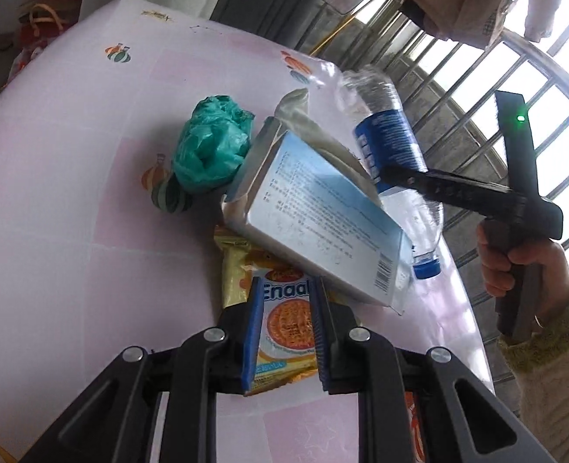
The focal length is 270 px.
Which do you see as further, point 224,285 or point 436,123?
point 436,123

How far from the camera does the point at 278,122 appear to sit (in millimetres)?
160

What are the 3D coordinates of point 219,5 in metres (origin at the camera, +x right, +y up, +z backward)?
(-0.232, 0.791, -0.672)

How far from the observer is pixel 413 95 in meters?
1.07

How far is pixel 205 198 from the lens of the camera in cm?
19.6

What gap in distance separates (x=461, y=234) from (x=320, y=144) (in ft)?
2.95

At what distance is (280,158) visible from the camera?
154 mm

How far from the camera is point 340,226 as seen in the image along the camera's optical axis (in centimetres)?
17.5

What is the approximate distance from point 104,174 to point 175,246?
0.08m

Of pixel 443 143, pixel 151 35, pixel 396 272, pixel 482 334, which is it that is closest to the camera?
pixel 396 272

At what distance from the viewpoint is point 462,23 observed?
53.0 centimetres

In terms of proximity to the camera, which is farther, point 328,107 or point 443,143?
point 443,143

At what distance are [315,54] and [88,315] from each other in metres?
1.79

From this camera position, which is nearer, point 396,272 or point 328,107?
point 396,272

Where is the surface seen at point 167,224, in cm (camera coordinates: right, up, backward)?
(-7.9, 0.4, -16.8)

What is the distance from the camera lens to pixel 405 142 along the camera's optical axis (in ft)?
0.77

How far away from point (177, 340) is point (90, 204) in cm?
10.5

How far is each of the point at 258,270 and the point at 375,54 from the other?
5.451 feet

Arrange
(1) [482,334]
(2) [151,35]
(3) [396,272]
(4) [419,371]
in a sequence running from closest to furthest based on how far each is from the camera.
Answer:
(4) [419,371]
(3) [396,272]
(2) [151,35]
(1) [482,334]

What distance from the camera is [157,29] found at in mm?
302

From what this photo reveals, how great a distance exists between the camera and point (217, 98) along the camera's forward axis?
20.2cm

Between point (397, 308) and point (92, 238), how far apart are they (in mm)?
228

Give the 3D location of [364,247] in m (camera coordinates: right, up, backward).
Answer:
(0.057, -0.012, -0.185)
